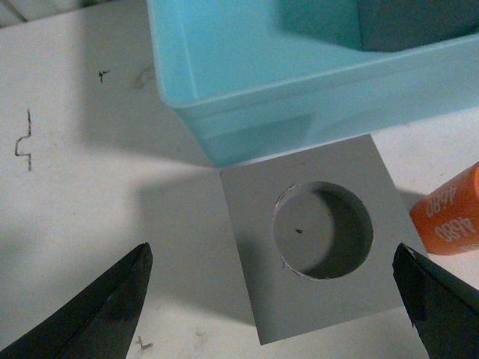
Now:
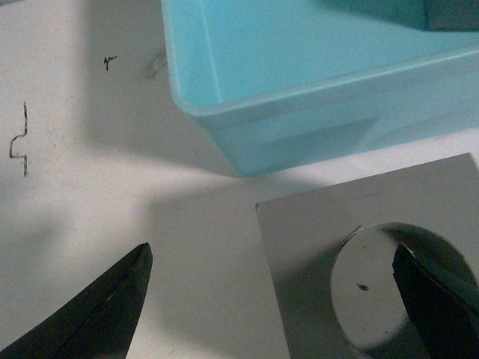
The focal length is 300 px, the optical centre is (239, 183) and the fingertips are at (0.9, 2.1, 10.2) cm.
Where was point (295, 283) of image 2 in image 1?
[248, 227]
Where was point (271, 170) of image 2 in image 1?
[239, 159]
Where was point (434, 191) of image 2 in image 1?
[344, 159]
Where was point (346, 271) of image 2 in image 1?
[286, 219]
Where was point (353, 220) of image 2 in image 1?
[288, 180]
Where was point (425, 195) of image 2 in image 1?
[338, 162]
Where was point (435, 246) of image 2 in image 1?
[346, 198]
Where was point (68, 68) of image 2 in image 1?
[67, 79]
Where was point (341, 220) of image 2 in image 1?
[280, 181]
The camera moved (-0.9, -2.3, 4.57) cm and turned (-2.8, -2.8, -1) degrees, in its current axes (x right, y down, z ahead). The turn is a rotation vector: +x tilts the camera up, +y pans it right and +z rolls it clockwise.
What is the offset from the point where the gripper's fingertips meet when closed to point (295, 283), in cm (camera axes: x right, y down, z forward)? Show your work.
In image 1: (248, 227)
Lens distortion: small
Corrected for the turn = (248, 227) rotated by (2.8, 2.8, 1) degrees = (262, 212)
Disparity in y = 212 − 283 = -71 px
Pixels from centre = 212 − 183 = 29 px
Depth = (focal length × move down − pixels from centre × move ahead) / disparity = (300 × (-2.3) − 29 × 4.57) / (-71) = (-690 − 132.53) / (-71) = -822.53 / (-71) = 11.6 cm
Right of the camera = (x − centre x) × depth / focal length = (295 − 239) × 11.6 / 300 = 2.2 cm
Down from the camera = (y − centre y) × depth / focal length = (283 − 183) × 11.6 / 300 = 3.9 cm
From the fingertips = (right, down, depth) − fingertips = (2.2, 3.9, 11.6) − (0.9, 2.1, 10.2) = (1.3, 1.8, 1.4) cm
Between the fingers? no
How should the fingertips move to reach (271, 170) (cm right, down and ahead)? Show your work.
In image 1: (239, 159)
Lens distortion: small
Corrected for the turn = (239, 159) rotated by (2.8, 2.8, 1) degrees = (254, 144)
Disparity in y = 144 − 170 = -26 px
Pixels from centre = 144 − 183 = -39 px
Depth = (focal length × move down − pixels from centre × move ahead) / disparity = (300 × (-2.3) − (-39) × 4.57) / (-26) = (-690 − (-178.23)) / (-26) = -511.77 / (-26) = 19.7 cm
Right of the camera = (x − centre x) × depth / focal length = (271 − 239) × 19.7 / 300 = 2.1 cm
Down from the camera = (y − centre y) × depth / focal length = (170 − 183) × 19.7 / 300 = -0.9 cm
From the fingertips = (right, down, depth) − fingertips = (2.1, -0.9, 19.7) − (0.9, 2.1, 10.2) = (1.2, -3.0, 9.5) cm
Between the fingers? no
